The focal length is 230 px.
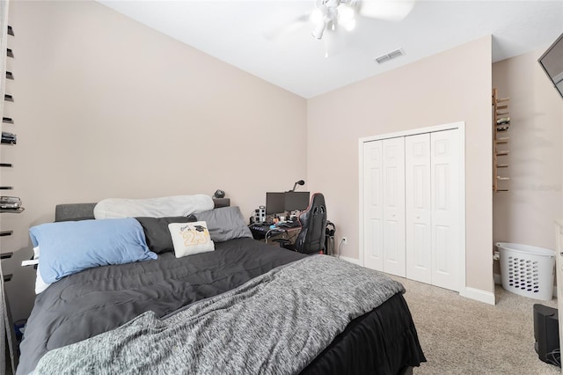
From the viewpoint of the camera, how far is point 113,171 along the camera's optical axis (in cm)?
222

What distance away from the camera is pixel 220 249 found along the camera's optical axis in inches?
80.4

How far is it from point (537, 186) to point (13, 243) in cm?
523

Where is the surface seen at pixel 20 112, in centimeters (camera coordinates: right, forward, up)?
(-205, 179, 59)

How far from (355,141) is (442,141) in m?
1.16

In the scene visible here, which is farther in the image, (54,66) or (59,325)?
(54,66)

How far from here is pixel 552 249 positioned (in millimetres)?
2621

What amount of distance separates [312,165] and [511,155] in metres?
2.72

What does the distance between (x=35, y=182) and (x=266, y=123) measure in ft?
8.97

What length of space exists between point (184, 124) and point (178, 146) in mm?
282

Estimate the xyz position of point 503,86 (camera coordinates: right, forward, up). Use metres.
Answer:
(2.90, 2.97, 1.31)

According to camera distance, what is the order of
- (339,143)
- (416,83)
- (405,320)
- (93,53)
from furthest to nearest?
(339,143) > (416,83) > (93,53) > (405,320)

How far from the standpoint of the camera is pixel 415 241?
3.07 m

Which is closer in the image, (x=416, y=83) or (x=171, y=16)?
(x=171, y=16)

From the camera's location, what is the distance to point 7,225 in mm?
1729

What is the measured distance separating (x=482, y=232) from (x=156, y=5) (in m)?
4.14

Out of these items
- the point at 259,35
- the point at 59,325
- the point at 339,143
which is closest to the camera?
the point at 59,325

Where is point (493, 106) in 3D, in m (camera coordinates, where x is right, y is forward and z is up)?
(2.60, 2.79, 0.98)

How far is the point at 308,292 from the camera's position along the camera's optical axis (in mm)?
1116

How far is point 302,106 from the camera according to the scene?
431cm

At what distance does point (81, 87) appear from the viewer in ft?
6.76

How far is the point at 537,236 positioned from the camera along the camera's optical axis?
273cm

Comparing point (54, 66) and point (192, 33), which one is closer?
point (54, 66)
